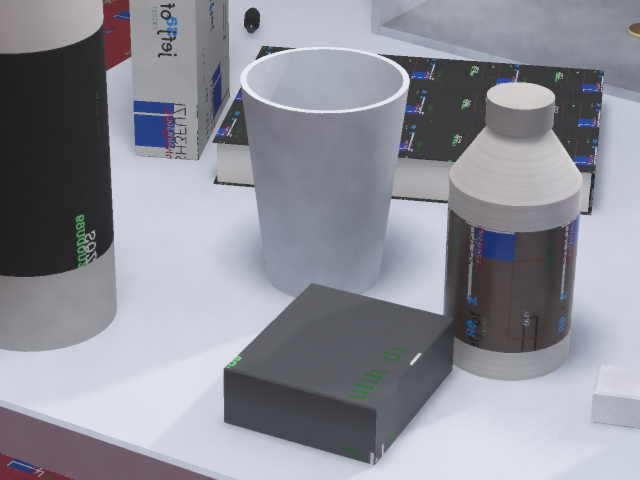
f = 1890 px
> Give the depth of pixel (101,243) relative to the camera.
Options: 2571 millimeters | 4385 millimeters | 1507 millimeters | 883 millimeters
883 millimeters
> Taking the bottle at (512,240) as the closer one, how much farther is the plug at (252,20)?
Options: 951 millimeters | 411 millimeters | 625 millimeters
411 millimeters
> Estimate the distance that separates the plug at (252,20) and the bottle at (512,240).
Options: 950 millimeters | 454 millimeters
454 millimeters
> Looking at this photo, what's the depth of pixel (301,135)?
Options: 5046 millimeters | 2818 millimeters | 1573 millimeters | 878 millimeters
878 millimeters
